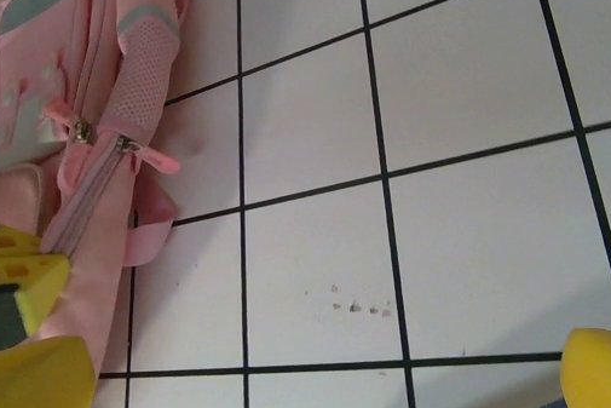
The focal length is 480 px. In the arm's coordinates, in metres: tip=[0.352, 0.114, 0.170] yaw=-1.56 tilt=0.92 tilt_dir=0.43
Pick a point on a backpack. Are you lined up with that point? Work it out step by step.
Backpack: at (49, 86)
Where the gripper would land if lowered vertically: (484, 355)
Offset right in the picture ≈ -0.277 m
Offset up in the picture ≈ 0.194 m
Picture right, in the arm's axes = (cos(yaw), sin(yaw)) = (cos(-1.56), sin(-1.56)) = (0.011, -1.000)
Picture up, in the arm's axes = (-sin(yaw), cos(yaw)) = (1.000, 0.011)
Move = offset right × picture right + offset up × picture up = -0.277 × (0.011, -1.000) + 0.194 × (1.000, 0.011) = (0.191, 0.279) m
Goal = tip + move = (0.352, 0.114) + (0.191, 0.279) = (0.543, 0.393) m
Length of the move = √(0.191² + 0.279²) = 0.338 m
Lined up (within 0.02 m)? 0.338 ≥ 0.02, so no
